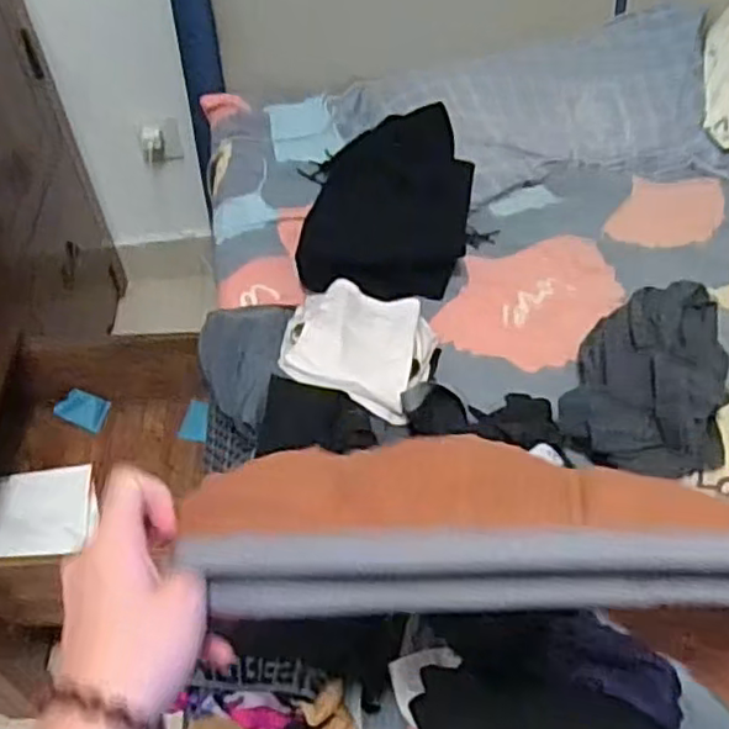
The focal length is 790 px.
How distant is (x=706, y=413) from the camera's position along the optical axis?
2.719 ft

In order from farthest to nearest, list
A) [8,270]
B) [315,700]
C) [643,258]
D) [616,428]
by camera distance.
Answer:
[8,270], [643,258], [616,428], [315,700]

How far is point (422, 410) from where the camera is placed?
34.12 inches

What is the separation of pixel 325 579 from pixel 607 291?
736mm

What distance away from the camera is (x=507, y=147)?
1.19 meters

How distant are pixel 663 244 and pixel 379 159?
0.41 meters

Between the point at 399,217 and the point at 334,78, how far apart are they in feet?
1.29

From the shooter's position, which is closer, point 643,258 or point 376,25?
point 643,258

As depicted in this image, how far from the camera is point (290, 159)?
1227 millimetres

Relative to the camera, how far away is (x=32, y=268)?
4.300 feet

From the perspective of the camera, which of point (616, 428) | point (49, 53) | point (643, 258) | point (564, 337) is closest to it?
point (616, 428)

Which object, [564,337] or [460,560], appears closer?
[460,560]

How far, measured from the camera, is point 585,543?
0.42 meters

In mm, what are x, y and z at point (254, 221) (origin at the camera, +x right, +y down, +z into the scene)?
(-162, -211, 1161)

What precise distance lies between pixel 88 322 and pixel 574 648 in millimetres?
1251

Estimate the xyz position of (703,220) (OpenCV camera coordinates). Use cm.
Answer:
(48.2, -20.6, 114.4)

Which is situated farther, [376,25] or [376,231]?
[376,25]

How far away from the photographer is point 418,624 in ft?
2.49

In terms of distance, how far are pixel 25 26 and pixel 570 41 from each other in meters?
0.92

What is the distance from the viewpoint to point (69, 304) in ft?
4.84

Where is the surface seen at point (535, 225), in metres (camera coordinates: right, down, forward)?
(0.246, -0.201, 1.149)

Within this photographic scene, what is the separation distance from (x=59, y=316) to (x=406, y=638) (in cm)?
95.7

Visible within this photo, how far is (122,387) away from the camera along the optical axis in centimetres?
132.3
